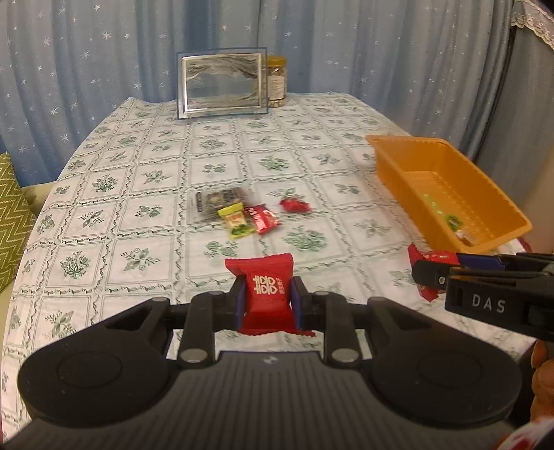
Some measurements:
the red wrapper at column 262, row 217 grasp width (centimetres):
2.8
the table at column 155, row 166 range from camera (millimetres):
420
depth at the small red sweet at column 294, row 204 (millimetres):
339
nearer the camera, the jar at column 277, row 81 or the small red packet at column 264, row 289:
small red packet
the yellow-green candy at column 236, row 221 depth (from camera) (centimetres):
31.4
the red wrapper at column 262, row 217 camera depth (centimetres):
31.8
